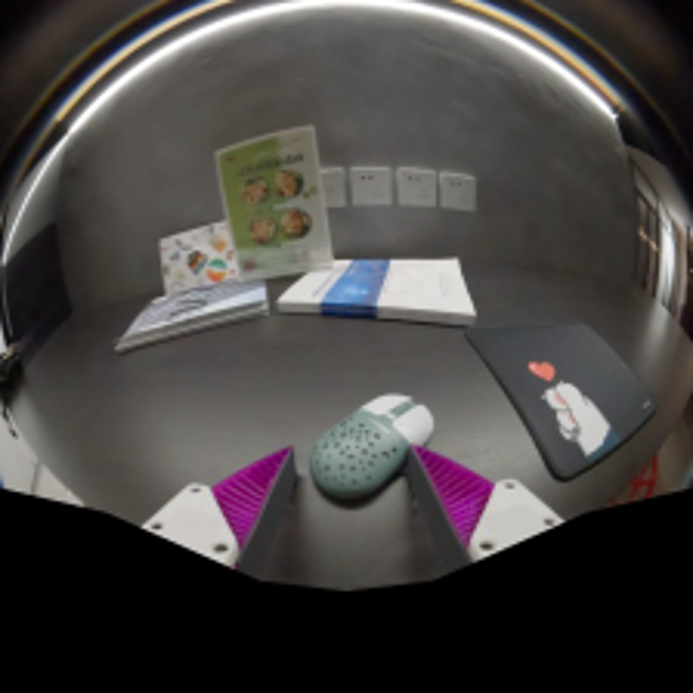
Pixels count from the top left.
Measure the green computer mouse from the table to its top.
~40 millimeters.
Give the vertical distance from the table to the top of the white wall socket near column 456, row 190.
~232 millimeters.
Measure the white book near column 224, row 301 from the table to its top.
~24 millimeters.
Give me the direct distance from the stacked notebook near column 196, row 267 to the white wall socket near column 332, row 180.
~371 millimeters.
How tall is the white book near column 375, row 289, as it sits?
~35 millimeters.
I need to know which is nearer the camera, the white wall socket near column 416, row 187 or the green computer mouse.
The green computer mouse.
